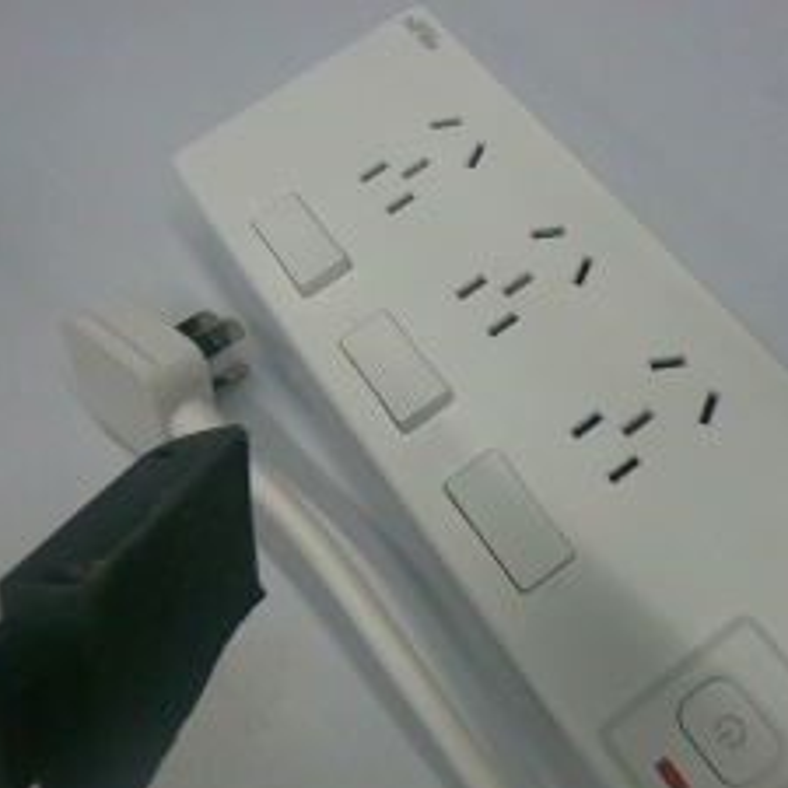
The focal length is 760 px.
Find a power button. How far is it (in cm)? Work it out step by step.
Pixel: (726, 730)
Edge pixels: (702, 752), (756, 712)
Size in pixels = √((756 − 702)² + (752 − 712)²) = 67 px
Real size ≈ 1.2 cm
Depth = focal length × real size ÷ size in pixels = 760 × 1.2 ÷ 67 = 13.6 cm
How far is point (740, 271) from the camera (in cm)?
20.1
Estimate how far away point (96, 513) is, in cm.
7.6
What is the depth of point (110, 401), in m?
0.189
